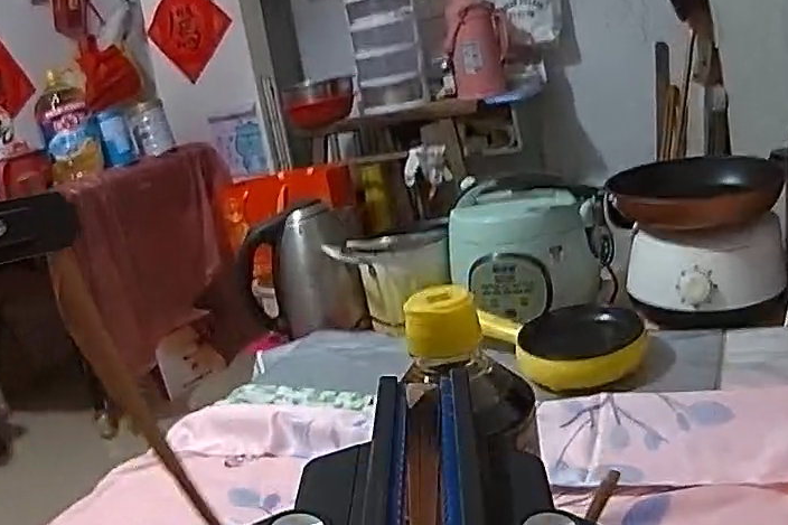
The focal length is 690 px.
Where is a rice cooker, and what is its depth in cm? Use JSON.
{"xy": [526, 249], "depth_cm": 92.4}
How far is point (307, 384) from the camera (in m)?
0.870
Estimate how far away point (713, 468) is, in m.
0.519
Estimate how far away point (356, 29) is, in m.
2.271
